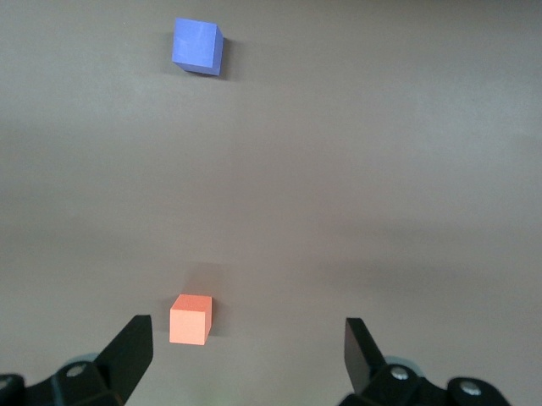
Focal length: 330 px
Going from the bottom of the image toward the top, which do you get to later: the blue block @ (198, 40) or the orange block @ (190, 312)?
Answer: the blue block
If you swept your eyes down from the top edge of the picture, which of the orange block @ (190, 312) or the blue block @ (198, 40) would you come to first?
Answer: the blue block
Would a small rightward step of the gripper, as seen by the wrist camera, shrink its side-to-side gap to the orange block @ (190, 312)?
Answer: no
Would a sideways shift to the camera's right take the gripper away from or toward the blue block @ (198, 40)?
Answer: away from
